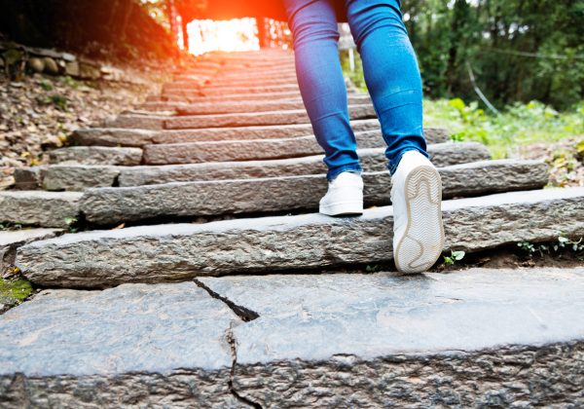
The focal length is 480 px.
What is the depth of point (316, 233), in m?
1.27
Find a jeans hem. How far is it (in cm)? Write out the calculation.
Location: (399, 157)
Edges: (387, 167), (422, 149)
Size in the image = √((422 - 387)² + (167 - 149)²) = 39 px
Real size ≈ 9.5 cm
Depth = focal length × real size / size in the image = 480 × 9.5 / 39 = 116.9 cm
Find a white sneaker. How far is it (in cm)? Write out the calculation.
Location: (417, 213)
Edges: (416, 151), (417, 272)
Size in the image = √((417 - 416)² + (272 - 151)²) = 121 px
Real size ≈ 27.3 cm
Depth = focal length × real size / size in the image = 480 × 27.3 / 121 = 108.3 cm
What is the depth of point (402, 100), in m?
1.15
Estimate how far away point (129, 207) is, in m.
1.50
